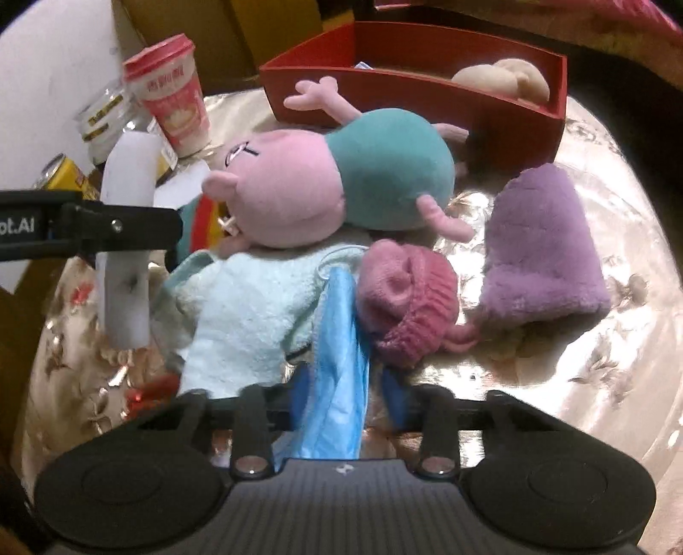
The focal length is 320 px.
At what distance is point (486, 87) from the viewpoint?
0.207 meters

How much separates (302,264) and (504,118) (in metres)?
0.173

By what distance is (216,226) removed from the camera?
187 mm

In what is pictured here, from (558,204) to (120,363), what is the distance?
1.012 feet

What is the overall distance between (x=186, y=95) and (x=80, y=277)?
0.214m

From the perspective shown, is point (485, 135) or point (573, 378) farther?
point (485, 135)

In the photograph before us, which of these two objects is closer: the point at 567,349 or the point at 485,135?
the point at 567,349

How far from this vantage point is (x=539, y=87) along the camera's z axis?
0.668 feet

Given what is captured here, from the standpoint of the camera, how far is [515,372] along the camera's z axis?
15.4cm

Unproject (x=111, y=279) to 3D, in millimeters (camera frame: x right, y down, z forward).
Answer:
(-97, -8, 107)

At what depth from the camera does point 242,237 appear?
0.575 ft

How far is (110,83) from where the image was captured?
0.177 metres

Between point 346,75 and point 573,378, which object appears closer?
point 573,378

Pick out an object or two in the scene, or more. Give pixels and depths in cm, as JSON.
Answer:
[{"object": "blue face mask", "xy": [337, 350], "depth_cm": 12.4}, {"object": "purple cloth", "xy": [542, 252], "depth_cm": 13.8}, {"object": "pale green towel", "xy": [252, 316], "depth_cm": 15.1}]

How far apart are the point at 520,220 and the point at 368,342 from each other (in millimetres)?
114

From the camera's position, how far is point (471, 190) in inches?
8.56

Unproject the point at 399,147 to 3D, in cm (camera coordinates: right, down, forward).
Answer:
(2.9, -7.8, 15.1)

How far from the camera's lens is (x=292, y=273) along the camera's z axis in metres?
0.166
